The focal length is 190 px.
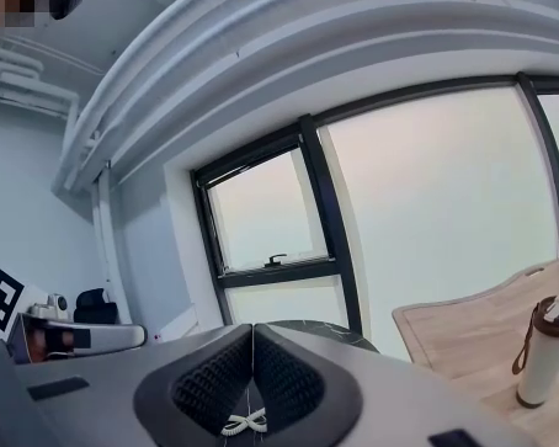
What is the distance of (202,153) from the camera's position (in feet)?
3.777

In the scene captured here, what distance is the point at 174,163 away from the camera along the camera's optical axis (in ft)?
3.705

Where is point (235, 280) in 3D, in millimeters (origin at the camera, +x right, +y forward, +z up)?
(-308, 1263, -404)

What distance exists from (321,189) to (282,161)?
34.4 centimetres

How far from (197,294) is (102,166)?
121.8 cm

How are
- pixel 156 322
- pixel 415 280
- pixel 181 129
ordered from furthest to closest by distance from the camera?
1. pixel 156 322
2. pixel 181 129
3. pixel 415 280

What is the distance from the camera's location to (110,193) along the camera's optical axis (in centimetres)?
130.9

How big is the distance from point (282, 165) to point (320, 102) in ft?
1.441

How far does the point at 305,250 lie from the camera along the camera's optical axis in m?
1.168

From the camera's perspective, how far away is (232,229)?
1345mm

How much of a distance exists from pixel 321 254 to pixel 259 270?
42.5cm

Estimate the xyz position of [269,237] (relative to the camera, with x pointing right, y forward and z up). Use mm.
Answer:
(-69, 1250, -91)

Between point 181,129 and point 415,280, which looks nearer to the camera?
point 415,280

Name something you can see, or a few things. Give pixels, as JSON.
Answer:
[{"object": "windows", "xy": [441, 209]}]

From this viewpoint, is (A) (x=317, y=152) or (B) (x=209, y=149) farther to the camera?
(B) (x=209, y=149)

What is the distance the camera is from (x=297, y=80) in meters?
0.808

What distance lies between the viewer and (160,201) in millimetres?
1123

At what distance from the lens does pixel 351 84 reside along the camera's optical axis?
2.707 feet
